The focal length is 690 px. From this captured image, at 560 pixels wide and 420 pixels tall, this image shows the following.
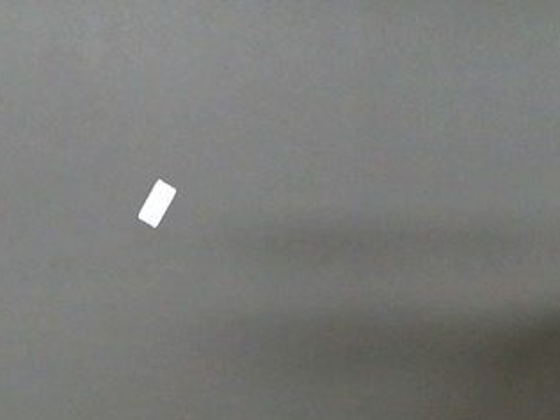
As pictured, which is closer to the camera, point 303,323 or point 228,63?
point 228,63

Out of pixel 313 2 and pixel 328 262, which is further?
pixel 328 262

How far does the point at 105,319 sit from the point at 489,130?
354mm

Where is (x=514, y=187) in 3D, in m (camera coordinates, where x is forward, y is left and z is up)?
(0.584, -0.191, 0.018)

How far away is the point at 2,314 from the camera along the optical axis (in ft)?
1.874

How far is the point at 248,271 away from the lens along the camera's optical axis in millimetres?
582

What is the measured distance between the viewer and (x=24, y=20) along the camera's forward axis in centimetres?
52.0

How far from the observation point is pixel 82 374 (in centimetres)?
59.1

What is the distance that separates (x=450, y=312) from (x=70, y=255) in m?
0.330

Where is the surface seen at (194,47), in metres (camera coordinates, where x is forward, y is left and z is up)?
(0.536, 0.067, 0.126)

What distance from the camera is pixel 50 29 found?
0.524 metres

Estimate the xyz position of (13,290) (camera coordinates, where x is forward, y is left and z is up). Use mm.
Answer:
(568, 227, -69)

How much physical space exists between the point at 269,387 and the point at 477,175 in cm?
25.3

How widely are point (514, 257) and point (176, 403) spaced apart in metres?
0.318

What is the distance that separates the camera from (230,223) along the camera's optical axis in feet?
1.876

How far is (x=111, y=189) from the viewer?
1.826 feet

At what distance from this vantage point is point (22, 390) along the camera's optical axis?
1.934 ft

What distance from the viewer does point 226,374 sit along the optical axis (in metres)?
0.602

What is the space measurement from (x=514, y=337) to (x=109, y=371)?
14.09 inches

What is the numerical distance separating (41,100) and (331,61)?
230mm
